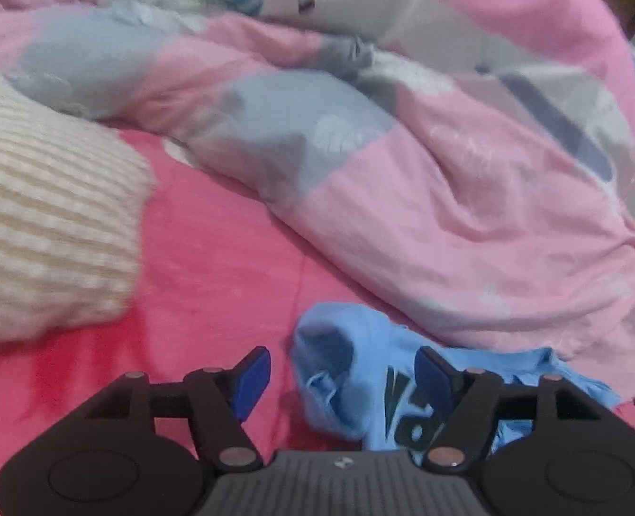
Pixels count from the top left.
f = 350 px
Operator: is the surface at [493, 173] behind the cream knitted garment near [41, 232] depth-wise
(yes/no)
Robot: Yes.
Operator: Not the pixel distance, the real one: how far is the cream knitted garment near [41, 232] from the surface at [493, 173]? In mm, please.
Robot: About 372 mm.
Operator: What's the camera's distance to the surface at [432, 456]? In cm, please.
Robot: About 5.9 cm.
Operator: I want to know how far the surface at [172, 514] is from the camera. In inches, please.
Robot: About 1.8 in.
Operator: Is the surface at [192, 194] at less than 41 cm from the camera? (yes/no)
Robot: Yes.
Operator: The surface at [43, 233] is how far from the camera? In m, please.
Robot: About 0.139 m.
